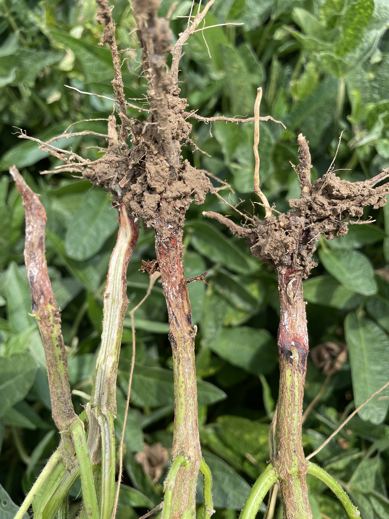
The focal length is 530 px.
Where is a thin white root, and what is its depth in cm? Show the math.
Pixel: (257, 154)
Edges: (257, 89), (265, 217)
Apparent span = √((265 - 257)² + (217 - 89)²) = 128 px
True span ≈ 4.7 cm
Depth = focal length × true span / apparent span = 530 × 4.7 / 128 = 19.5 cm
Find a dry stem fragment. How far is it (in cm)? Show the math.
Pixel: (46, 313)
Edges: (13, 166), (71, 465)
Apparent span = √((71 - 13)² + (465 - 166)²) = 305 px
True span ≈ 10.1 cm
Depth = focal length × true span / apparent span = 530 × 10.1 / 305 = 17.6 cm
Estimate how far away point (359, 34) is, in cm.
23.3
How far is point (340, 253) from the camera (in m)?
0.25
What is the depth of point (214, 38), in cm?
24.5
